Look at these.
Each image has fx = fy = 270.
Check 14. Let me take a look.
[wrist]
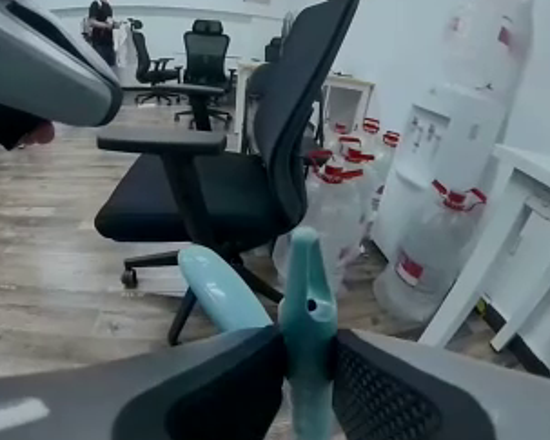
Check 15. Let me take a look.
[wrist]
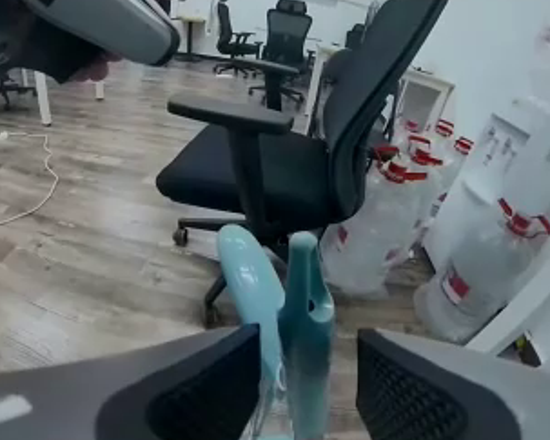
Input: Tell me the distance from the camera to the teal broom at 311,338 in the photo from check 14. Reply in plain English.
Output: Roughly 10.6 centimetres.
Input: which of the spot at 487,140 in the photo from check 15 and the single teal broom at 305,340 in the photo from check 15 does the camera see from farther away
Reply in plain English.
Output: That's the spot at 487,140 in the photo from check 15.
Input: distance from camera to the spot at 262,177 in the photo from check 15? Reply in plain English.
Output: Its depth is about 60.0 centimetres.
